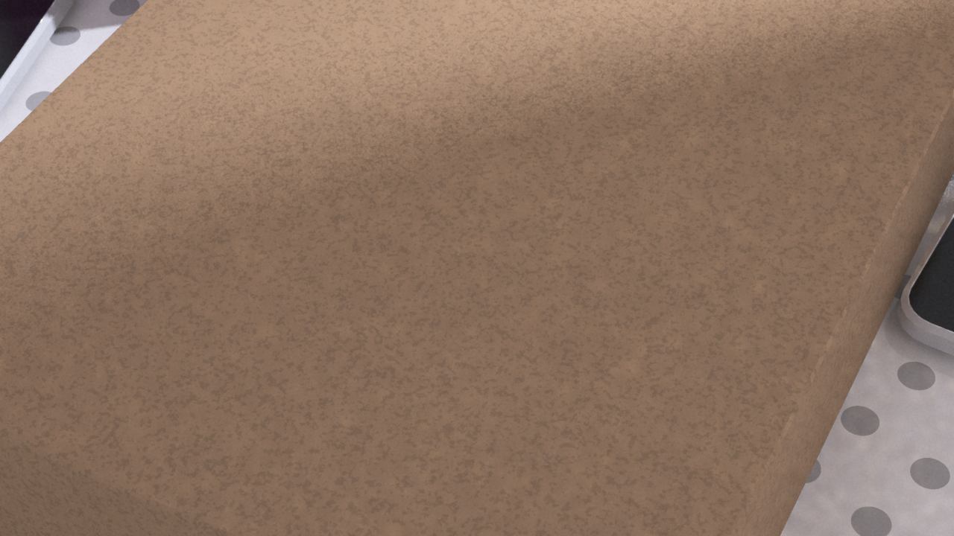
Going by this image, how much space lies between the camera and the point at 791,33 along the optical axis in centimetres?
47.6

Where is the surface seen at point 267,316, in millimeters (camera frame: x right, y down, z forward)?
(-48, 11, 407)

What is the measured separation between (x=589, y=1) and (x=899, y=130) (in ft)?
0.30

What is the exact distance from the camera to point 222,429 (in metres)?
0.38

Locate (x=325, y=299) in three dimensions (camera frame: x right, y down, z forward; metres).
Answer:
(-0.035, 0.007, 0.410)

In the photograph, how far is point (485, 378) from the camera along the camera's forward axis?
1.291 ft

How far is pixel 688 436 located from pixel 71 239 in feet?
0.51

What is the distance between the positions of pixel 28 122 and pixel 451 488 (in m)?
0.16

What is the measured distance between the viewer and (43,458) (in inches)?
15.01

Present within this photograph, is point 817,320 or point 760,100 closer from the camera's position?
point 817,320

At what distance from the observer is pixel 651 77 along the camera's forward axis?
464 millimetres

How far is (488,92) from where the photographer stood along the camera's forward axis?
18.13 inches

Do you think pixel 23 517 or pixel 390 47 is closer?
pixel 23 517

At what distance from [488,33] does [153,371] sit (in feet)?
0.46

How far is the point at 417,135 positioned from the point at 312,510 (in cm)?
11.8

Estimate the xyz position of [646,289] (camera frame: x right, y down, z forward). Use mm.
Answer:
(39, 5, 412)

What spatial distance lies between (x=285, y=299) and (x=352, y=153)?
0.05m

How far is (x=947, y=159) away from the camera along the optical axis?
49.5 cm

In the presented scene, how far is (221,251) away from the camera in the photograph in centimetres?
42.1

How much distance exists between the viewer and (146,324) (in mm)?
406
